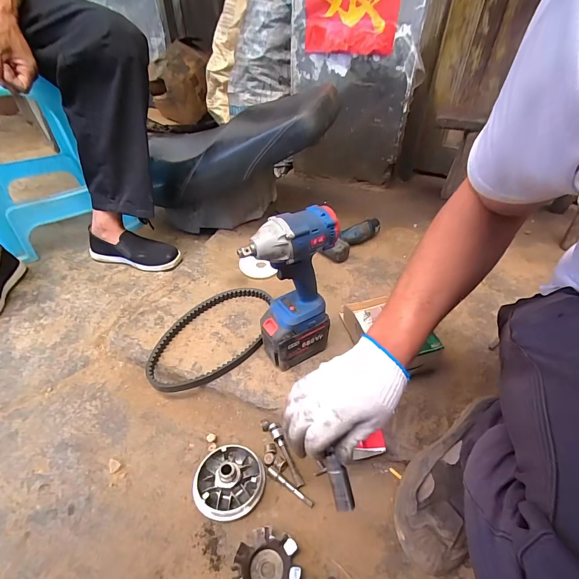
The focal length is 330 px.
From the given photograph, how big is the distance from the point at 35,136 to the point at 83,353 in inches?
68.30

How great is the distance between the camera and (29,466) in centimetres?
51.7

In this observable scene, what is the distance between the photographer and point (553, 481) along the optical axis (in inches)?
5.86

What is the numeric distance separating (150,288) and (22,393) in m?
0.33

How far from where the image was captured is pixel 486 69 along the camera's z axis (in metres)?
1.03

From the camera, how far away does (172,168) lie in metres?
0.89

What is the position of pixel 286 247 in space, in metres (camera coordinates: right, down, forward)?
(-0.004, -0.055, 0.442)

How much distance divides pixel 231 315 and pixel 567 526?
0.64 metres

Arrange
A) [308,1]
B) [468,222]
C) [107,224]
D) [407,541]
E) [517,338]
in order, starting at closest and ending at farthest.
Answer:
1. [517,338]
2. [468,222]
3. [407,541]
4. [107,224]
5. [308,1]

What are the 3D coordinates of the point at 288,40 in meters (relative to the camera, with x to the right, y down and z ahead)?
(-0.002, -0.884, 1.235)

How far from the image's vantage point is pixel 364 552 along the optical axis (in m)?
0.42

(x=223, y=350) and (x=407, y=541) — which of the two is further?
(x=223, y=350)

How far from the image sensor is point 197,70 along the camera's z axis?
195.6 centimetres

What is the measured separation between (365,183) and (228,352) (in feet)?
2.63

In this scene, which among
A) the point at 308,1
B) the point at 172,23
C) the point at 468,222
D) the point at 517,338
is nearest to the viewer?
the point at 517,338

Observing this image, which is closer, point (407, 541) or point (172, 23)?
point (407, 541)

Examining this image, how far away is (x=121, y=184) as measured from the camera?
0.79m

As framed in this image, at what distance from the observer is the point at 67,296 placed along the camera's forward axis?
2.748ft

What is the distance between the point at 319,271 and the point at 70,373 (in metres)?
0.58

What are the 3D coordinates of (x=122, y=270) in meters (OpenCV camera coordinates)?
(-0.454, -0.047, 0.907)

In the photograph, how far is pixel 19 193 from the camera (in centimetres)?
135.5

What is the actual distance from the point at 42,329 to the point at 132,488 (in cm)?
46.4

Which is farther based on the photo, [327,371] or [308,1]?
[308,1]
